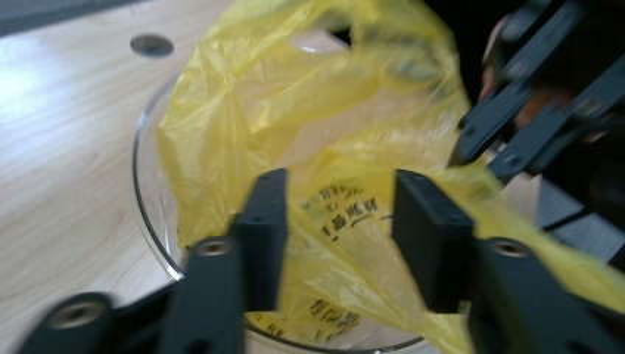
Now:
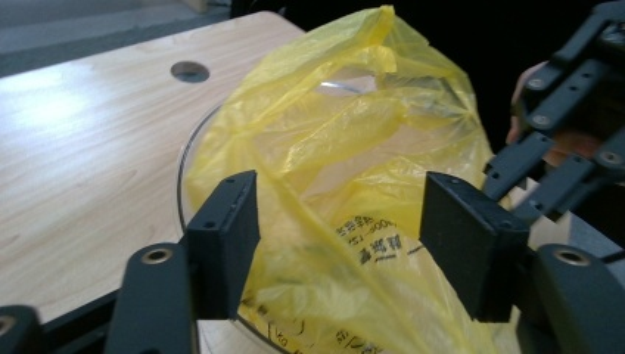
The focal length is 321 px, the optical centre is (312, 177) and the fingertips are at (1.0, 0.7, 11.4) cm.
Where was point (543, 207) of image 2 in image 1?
[520, 161]
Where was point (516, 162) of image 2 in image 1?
[493, 117]
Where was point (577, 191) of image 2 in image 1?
[551, 145]
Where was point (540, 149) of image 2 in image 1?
[515, 103]
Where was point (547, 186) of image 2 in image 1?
[523, 141]
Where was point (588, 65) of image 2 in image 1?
[566, 9]
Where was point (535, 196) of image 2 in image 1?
[513, 151]
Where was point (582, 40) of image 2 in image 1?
out of view
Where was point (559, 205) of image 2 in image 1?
[536, 159]
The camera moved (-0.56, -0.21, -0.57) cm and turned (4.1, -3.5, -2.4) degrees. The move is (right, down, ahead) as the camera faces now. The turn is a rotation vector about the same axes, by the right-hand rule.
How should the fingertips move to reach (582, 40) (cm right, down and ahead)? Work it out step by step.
Same point in image 1: out of view, so can't triangulate
Depth by eye ≈ 14.7 cm
Right of the camera = (x - centre x) · depth / focal length = (582 - 312) · 14.7 / 321 = 12.4 cm
Down from the camera = (y - centre y) · depth / focal length = (40 - 177) · 14.7 / 321 = -6.3 cm
From the fingertips = (right, down, depth) - fingertips = (12.4, -6.3, 14.7) - (1.0, 0.7, 11.4) = (11.4, -7.0, 3.3) cm
Is that point where the fingertips would close? no
